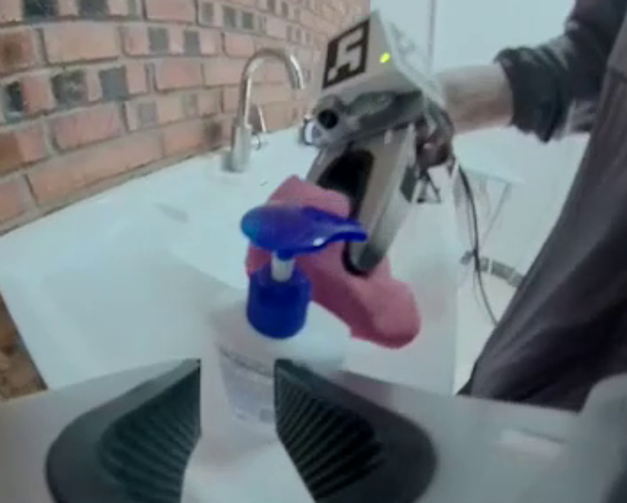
Find out if pixel (457, 107) is farther than 570 millimeters from the camera
no
Any idea how far pixel (139, 146) is from pixel (110, 222)? Reply in plain English.
~152 millimeters
Can you tell if pixel (153, 165) is more than 200 millimeters away from the camera?
yes
Depth-wise, pixel (110, 222) or pixel (139, 146): which comes first? Reply in plain English.
Should be pixel (110, 222).
How much distance lies between pixel (84, 190) and pixel (427, 300), point to point? Reply in plain English.
Approximately 507 millimeters.
